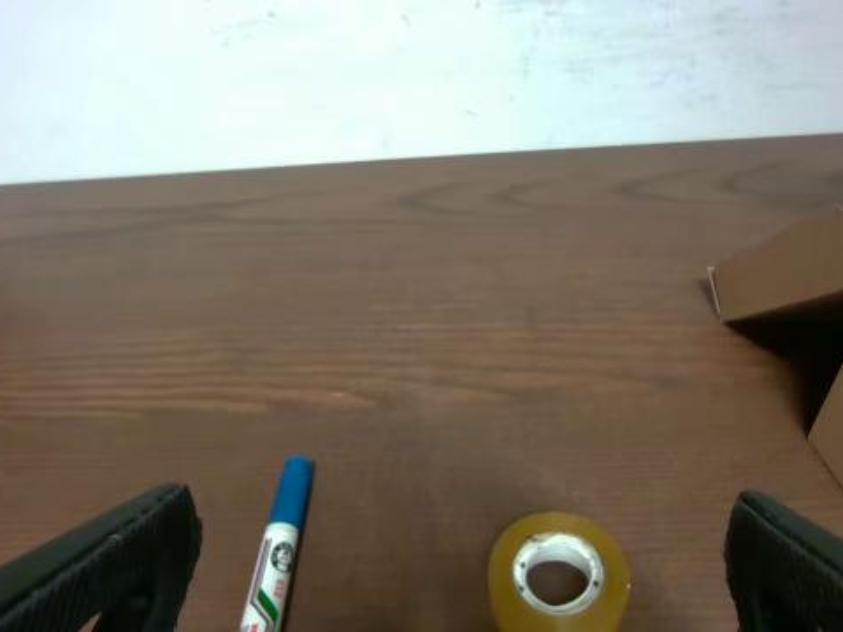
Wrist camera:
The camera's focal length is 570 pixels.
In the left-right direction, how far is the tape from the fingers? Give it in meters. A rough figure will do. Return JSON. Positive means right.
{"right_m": 0.04}

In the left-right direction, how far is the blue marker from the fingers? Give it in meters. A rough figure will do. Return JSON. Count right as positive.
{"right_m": -0.08}

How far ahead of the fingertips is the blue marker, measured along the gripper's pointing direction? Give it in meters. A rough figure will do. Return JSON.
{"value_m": 0.11}

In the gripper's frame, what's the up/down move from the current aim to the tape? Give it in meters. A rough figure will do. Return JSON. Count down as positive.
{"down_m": 0.12}

